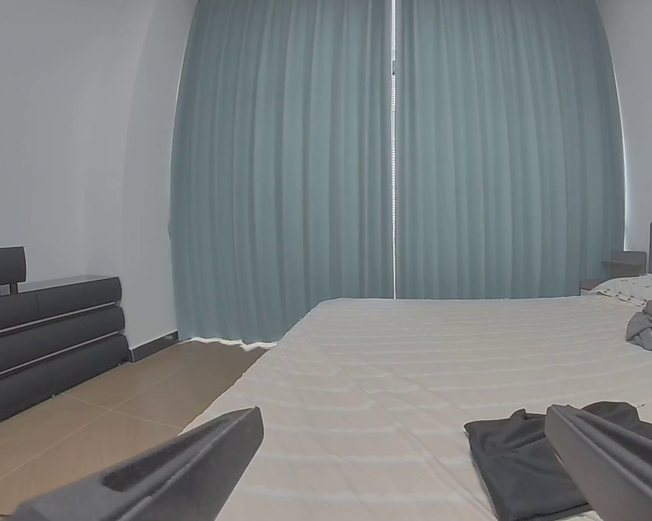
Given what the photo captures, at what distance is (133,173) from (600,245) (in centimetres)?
318.2

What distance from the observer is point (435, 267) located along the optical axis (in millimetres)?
1867

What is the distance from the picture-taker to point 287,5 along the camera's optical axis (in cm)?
198.9

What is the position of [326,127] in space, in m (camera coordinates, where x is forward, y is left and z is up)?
(1.972, 0.018, 0.876)

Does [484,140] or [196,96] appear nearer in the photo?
[484,140]

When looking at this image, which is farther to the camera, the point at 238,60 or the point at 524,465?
the point at 238,60

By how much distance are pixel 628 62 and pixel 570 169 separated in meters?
0.962

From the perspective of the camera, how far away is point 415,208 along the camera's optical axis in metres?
1.870

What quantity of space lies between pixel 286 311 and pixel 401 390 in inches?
62.53

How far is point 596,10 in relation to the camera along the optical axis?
1.395 metres

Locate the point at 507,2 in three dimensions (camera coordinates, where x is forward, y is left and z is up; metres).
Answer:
(1.603, -1.217, 1.953)

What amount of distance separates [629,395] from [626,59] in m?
2.389

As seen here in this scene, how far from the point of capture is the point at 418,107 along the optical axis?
1.819m

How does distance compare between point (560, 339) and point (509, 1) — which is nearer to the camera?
point (560, 339)

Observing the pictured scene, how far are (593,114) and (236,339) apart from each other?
119.84 inches

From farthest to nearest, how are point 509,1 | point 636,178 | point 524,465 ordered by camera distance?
point 509,1, point 636,178, point 524,465

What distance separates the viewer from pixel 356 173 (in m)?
1.940

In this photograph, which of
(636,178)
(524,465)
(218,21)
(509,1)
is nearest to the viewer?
(524,465)

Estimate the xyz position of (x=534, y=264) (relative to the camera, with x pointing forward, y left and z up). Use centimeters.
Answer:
(170.7, -133.9, -2.2)

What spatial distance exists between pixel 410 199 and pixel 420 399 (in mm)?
1515

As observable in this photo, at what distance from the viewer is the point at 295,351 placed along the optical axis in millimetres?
866

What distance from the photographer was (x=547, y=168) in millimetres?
1641

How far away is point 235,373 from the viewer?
176.7 centimetres
